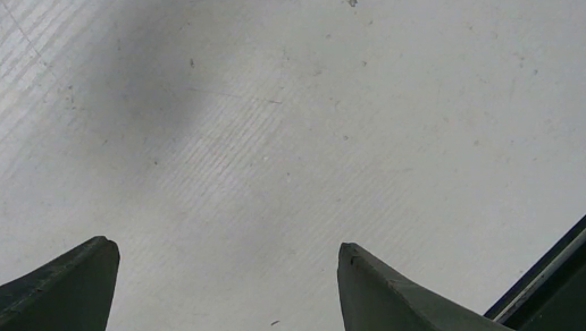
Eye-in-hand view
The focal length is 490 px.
quick q: the surface at 155,205 farther from cam than the surface at 395,214?
=> no
Of the surface at 434,54 and the surface at 98,99, which one is farther from the camera?
=> the surface at 434,54
Find the real distance, not the image one, between the surface at 434,54 and the surface at 28,142.
=> 21.3 cm
Please tell me the depth of the surface at 152,288 as seen from the camera.
=> 26.4 cm
How far off is the surface at 200,276 from whoever took this picture?
=> 27.1 cm
Compute the norm of the vector from the surface at 152,288 to the surface at 395,214.
=> 14.9 cm
